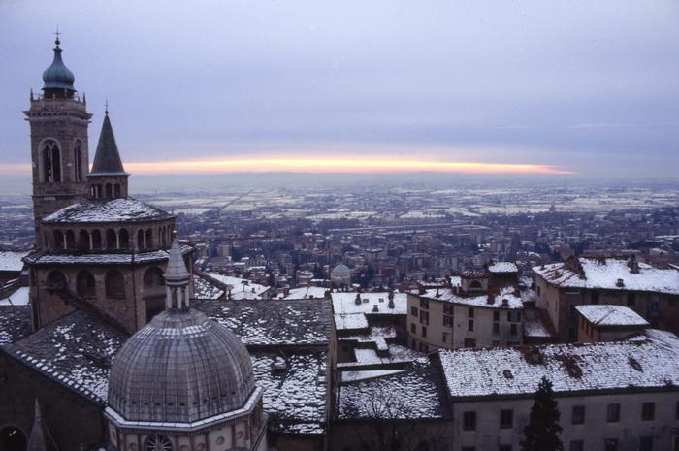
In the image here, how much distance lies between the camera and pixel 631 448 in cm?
2586

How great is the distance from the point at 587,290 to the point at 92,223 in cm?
3238

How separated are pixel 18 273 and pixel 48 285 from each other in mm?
31143

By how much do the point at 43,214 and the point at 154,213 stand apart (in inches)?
1062

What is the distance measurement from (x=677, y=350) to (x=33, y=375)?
98.2ft

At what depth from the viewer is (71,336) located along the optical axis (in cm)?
2200

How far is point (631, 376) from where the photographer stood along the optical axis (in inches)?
1025

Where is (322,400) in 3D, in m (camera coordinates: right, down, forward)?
(-0.68, 6.97, 21.47)

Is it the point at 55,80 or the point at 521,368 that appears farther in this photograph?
the point at 55,80

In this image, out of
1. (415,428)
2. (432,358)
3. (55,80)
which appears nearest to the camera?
(415,428)

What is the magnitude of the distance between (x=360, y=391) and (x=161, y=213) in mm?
13281

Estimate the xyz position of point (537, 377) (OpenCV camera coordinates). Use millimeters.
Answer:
(9636, 7397, 26141)

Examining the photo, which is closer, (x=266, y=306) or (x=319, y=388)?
(x=319, y=388)

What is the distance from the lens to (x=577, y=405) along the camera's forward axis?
1006 inches

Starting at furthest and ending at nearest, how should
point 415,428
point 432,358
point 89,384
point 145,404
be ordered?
1. point 432,358
2. point 415,428
3. point 89,384
4. point 145,404

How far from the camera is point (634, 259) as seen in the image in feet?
132

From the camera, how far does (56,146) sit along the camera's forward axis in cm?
4706

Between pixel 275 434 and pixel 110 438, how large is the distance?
5779 millimetres

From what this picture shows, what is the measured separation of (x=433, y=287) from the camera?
4875 cm

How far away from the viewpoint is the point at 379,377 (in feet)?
91.4

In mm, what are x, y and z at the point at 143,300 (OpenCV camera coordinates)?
(-9142, 3476, 25047)

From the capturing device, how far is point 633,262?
131ft

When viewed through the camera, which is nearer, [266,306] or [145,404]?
[145,404]
